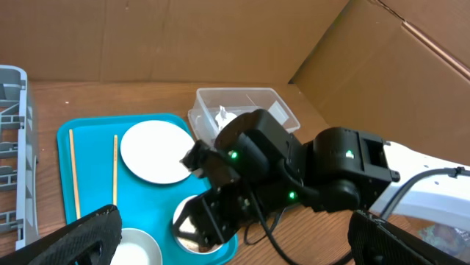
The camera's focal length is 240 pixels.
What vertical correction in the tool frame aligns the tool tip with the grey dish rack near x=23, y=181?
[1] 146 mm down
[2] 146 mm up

1

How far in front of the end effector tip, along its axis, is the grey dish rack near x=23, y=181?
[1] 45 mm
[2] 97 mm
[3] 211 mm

3

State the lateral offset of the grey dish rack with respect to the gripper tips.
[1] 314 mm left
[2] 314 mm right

1

